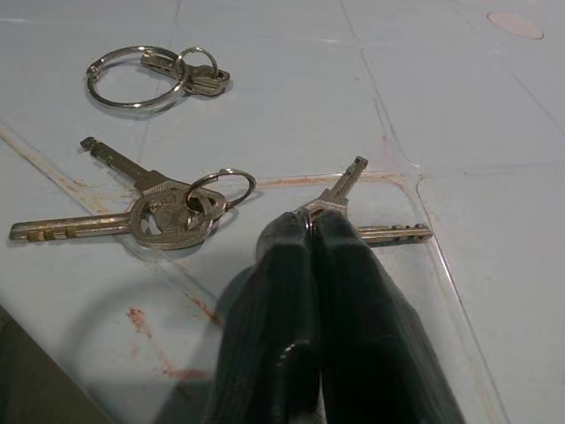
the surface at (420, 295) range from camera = 114 millimeters
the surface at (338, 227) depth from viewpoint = 97 millimeters
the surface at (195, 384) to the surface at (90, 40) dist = 163 millimeters
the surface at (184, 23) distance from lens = 196 millimeters
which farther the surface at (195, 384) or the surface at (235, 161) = the surface at (235, 161)
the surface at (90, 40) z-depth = 171 millimeters
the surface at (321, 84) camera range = 183 millimeters
